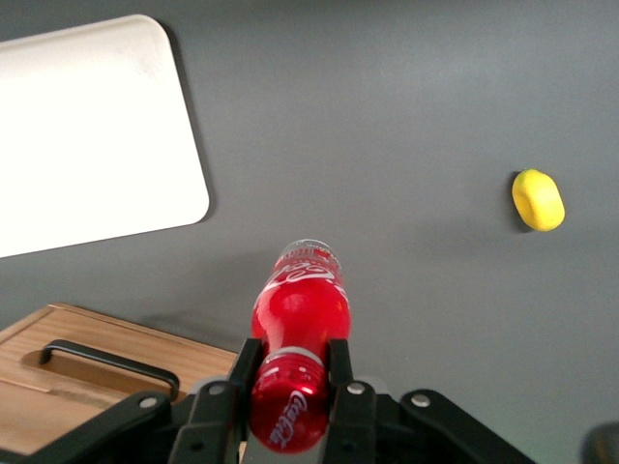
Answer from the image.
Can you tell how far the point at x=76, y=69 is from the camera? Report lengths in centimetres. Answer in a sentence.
The point at x=76, y=69 is at a depth of 47.2 cm.
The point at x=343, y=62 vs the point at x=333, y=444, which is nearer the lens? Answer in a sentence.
In this photo, of the point at x=343, y=62 and the point at x=333, y=444, the one closer to the camera is the point at x=333, y=444.
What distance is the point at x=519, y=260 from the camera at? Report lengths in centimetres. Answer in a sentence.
The range from the camera to the point at x=519, y=260 is 54.2 cm.
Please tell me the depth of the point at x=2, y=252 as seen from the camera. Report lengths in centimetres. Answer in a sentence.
In camera coordinates, the point at x=2, y=252 has a depth of 53.7 cm.
